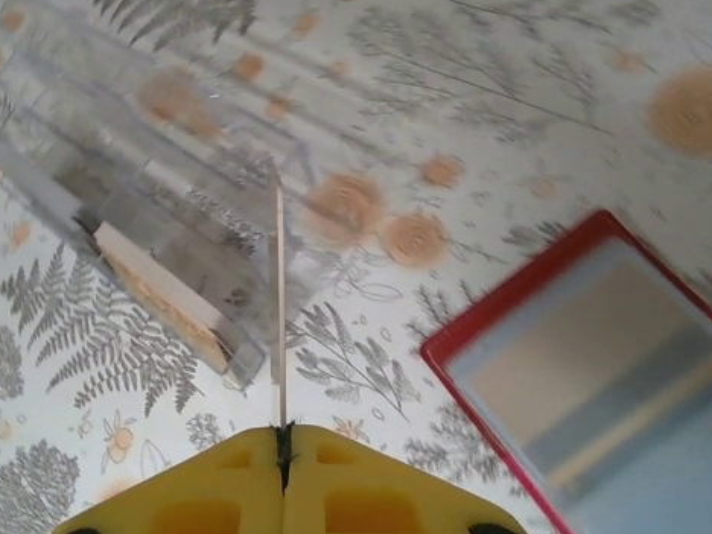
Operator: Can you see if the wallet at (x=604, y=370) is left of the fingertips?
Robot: Nope
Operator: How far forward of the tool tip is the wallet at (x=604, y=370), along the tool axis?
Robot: 4.8 inches along the approach axis.
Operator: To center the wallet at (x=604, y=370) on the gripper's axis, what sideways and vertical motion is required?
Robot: It's 5.3 inches to the right and 3.2 inches down.
